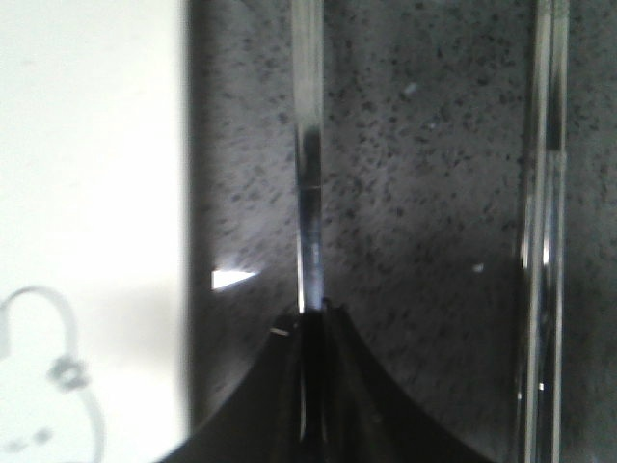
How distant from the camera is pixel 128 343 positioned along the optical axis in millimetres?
146

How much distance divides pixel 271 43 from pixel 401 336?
93 mm

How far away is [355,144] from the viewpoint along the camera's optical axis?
137mm

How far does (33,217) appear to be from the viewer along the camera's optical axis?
144 mm

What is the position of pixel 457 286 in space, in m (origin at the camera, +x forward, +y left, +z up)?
(0.139, -0.044, -0.019)

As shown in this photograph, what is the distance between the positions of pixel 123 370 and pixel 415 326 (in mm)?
89

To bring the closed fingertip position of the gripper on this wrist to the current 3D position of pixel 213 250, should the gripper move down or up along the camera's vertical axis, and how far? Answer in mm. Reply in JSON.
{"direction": "up", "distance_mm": 23}

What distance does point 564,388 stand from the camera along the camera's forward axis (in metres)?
0.139

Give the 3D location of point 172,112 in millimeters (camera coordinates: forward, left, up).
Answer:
(137, 38, 31)

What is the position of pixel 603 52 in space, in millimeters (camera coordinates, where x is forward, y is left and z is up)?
(130, -81, 46)

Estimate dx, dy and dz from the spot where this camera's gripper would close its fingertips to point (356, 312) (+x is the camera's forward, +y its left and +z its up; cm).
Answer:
(2.5, -1.2, 0.5)

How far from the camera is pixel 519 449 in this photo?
0.463ft

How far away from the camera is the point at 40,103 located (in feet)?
0.462

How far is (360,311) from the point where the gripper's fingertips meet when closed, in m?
0.029

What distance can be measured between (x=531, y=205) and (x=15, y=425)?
0.171 m

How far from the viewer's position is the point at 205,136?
0.458 feet

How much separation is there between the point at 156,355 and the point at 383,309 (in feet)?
0.230

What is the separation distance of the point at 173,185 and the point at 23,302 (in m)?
0.060

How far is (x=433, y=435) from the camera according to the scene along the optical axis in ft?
0.217

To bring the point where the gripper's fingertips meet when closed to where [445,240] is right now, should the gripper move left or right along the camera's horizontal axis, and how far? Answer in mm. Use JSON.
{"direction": "right", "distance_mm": 38}

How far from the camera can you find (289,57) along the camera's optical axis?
0.136 metres
